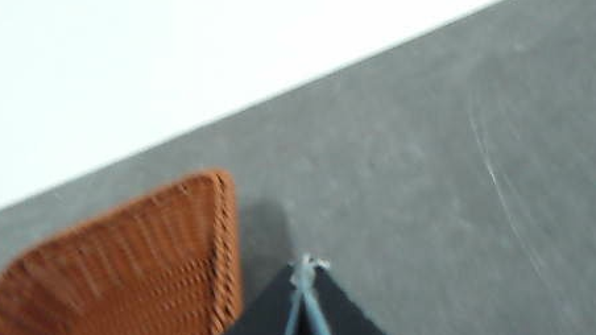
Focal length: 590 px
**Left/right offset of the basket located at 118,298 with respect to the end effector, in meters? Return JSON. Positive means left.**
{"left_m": 0.150}

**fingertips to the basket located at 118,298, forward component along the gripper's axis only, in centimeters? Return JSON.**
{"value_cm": 29.3}

